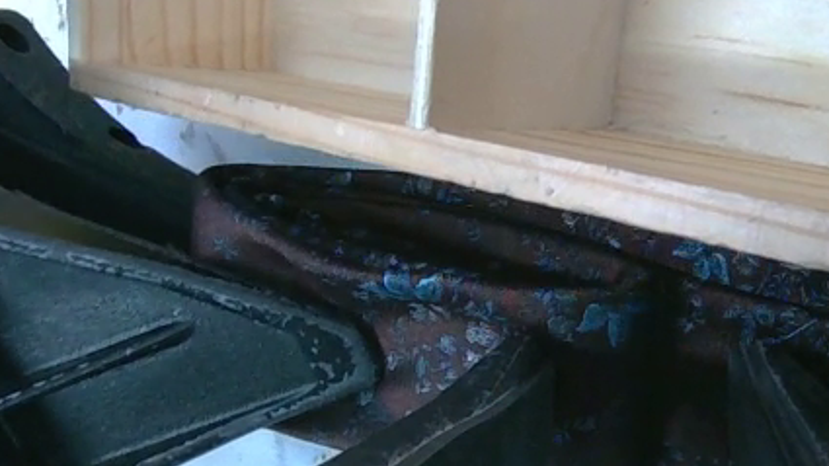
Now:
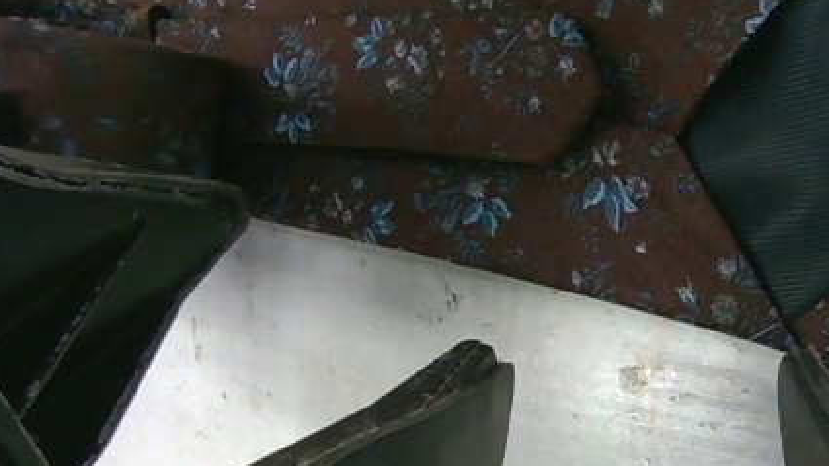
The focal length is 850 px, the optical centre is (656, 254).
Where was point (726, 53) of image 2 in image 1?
hidden
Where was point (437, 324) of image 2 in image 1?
out of view
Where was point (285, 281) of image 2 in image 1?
out of view
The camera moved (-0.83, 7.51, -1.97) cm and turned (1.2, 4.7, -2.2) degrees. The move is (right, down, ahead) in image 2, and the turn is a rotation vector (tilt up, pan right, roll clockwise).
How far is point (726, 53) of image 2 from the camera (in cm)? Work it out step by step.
Match in image 1: hidden, so can't triangulate
Estimated depth ≈ 16.3 cm
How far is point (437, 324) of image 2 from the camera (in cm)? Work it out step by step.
Match in image 1: out of view, so can't triangulate
Estimated depth ≈ 22.0 cm
